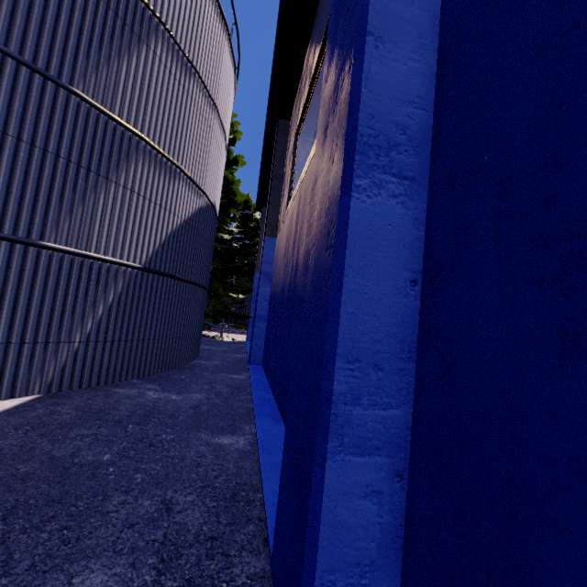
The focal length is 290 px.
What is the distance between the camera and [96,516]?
102 inches

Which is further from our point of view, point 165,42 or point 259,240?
point 259,240

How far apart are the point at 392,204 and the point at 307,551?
6.09 feet

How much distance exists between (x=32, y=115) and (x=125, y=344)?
485 centimetres

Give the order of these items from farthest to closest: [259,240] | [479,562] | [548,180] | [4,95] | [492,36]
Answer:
[259,240], [4,95], [492,36], [479,562], [548,180]

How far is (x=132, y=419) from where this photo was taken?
4.85m

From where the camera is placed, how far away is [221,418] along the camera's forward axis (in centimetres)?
533

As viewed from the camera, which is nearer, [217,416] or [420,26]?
[420,26]

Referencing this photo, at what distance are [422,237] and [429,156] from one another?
48cm

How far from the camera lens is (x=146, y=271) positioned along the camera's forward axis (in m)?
7.53

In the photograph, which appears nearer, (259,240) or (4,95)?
(4,95)

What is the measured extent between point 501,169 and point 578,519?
118cm

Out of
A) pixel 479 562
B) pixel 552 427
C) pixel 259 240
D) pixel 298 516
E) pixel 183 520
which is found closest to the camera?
pixel 552 427

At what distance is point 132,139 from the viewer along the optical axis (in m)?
6.90

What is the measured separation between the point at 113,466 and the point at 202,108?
991cm

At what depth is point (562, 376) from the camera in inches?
34.2

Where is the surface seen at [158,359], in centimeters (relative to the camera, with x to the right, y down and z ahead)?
(-381, 187, 826)

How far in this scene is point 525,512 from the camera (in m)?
0.93

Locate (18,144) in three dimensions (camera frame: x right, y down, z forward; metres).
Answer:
(-4.83, -2.62, 5.16)

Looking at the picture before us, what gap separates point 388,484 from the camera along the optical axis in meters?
1.52

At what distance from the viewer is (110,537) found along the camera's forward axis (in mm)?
2389

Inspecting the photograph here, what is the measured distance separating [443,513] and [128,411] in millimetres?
5425

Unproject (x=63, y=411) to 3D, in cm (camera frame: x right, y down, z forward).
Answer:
(-382, 196, 488)
